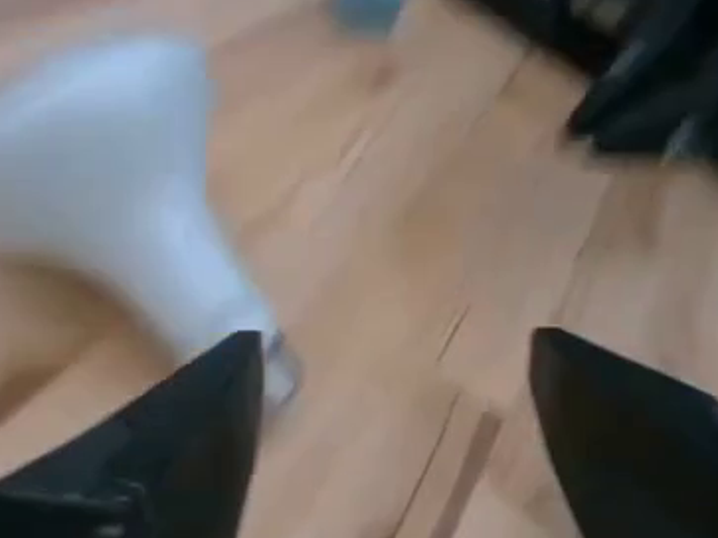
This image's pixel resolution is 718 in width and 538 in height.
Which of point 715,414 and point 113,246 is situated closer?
point 715,414

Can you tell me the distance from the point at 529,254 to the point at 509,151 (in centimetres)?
8.4

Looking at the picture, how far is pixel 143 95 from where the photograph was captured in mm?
168

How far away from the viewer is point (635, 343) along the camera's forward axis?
0.32 meters

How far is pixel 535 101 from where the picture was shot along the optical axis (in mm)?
437

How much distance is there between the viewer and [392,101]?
0.37 metres

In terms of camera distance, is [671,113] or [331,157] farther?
[331,157]

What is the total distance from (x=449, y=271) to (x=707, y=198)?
25.2 cm

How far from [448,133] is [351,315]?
15.7cm

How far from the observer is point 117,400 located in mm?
202

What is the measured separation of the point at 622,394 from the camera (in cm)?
8.0

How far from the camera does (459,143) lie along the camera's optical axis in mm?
370

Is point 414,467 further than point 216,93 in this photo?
No

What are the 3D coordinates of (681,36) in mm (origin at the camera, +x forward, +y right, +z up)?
(251, 126, 91)

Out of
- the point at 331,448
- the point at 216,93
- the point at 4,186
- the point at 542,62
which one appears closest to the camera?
the point at 4,186

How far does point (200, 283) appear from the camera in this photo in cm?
18.9

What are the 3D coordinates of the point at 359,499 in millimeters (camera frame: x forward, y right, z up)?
(214, 0, -76)

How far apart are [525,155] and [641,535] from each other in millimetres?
335

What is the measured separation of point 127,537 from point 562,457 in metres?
0.06

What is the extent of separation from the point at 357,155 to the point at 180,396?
0.26 metres

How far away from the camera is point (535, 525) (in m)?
0.23

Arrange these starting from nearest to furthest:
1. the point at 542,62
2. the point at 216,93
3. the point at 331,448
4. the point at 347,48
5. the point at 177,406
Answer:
the point at 177,406
the point at 331,448
the point at 216,93
the point at 347,48
the point at 542,62

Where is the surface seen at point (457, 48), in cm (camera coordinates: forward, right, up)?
(44.5, 6.9, 15.4)
